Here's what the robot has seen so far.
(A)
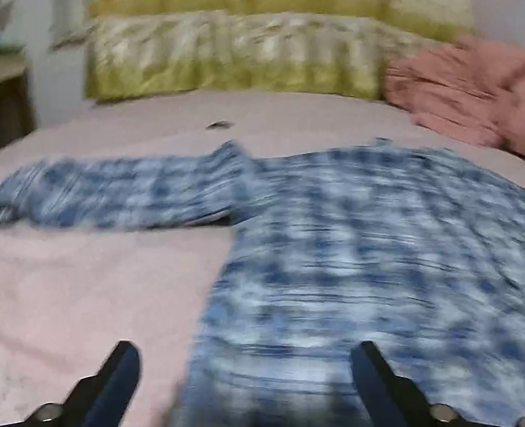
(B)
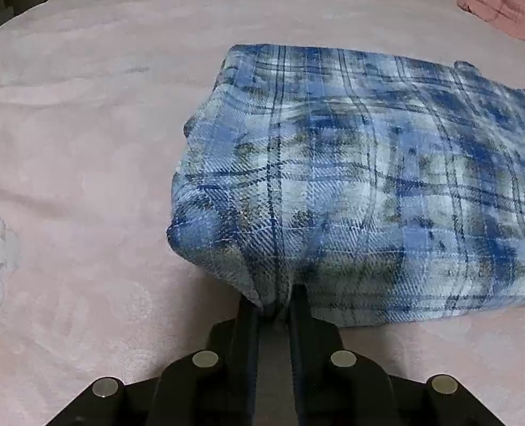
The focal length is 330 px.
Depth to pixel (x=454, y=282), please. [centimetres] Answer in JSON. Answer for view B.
{"value_cm": 11}
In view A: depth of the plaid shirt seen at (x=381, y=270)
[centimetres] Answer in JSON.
{"value_cm": 27}
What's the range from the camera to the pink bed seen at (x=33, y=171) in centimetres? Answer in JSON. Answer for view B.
{"value_cm": 18}
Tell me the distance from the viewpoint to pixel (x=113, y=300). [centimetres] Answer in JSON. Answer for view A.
{"value_cm": 23}
